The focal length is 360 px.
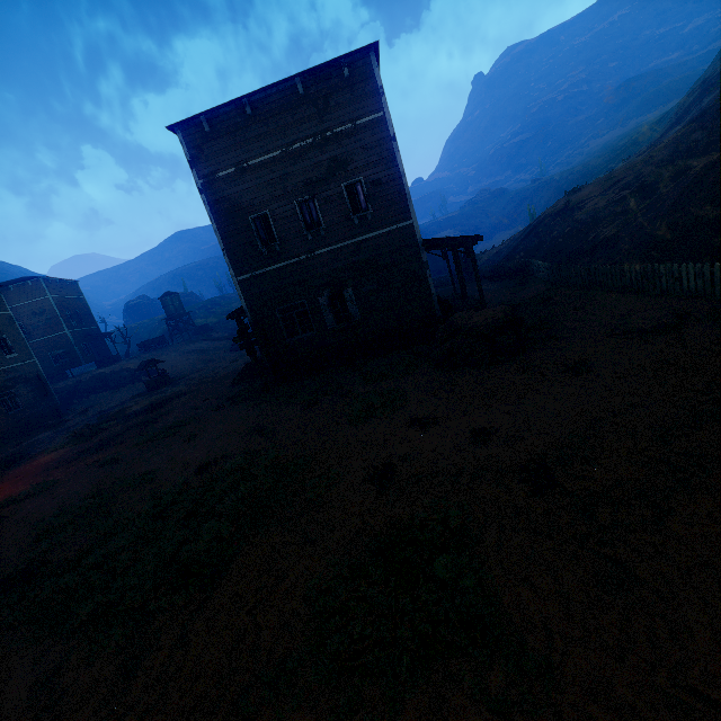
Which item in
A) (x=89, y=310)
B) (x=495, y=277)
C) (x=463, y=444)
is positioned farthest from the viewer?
(x=89, y=310)

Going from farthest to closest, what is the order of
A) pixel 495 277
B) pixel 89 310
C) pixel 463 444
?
pixel 89 310 > pixel 495 277 > pixel 463 444

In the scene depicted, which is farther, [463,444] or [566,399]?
[566,399]

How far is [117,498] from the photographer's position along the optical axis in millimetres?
9883

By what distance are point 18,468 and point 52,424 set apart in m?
10.4

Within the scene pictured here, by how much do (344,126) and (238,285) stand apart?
7.53m

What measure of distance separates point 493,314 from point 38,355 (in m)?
48.6

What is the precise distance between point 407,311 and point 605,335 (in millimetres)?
7276

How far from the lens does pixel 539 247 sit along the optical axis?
2667 centimetres

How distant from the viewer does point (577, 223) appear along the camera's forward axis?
82.1 feet

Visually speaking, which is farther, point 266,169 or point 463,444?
point 266,169

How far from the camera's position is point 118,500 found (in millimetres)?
9703

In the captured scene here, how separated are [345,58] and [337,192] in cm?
443

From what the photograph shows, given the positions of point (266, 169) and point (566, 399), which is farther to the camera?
point (266, 169)

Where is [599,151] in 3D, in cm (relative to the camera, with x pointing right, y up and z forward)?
(4702, 4105, 7081)

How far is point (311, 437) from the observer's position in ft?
31.5

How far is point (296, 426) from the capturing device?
10.7 meters

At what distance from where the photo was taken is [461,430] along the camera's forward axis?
7449 millimetres

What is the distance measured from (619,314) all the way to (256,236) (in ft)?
44.2

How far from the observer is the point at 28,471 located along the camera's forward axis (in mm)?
15719

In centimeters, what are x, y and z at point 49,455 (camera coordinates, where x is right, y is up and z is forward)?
(-1504, -460, 1741)

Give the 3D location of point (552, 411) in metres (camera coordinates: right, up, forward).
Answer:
(3.77, -1.01, 7.07)

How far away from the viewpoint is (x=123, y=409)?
923 inches
